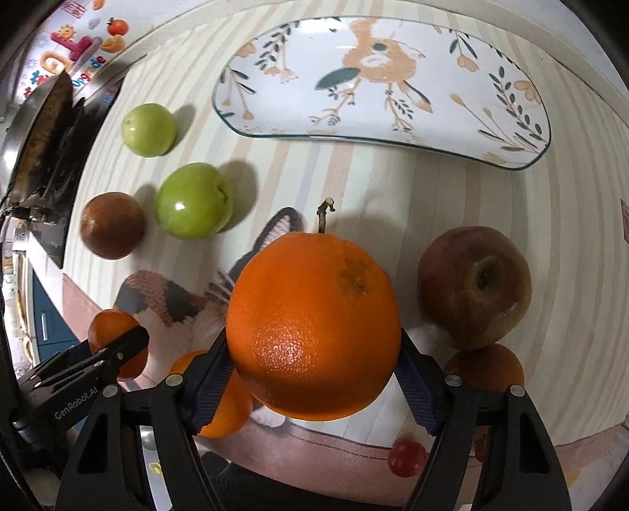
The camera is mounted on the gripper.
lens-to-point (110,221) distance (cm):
15.4
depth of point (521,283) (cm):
7.8
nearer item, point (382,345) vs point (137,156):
point (382,345)
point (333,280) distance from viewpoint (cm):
8.3
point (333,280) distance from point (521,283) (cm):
8.6
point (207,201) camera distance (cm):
13.7
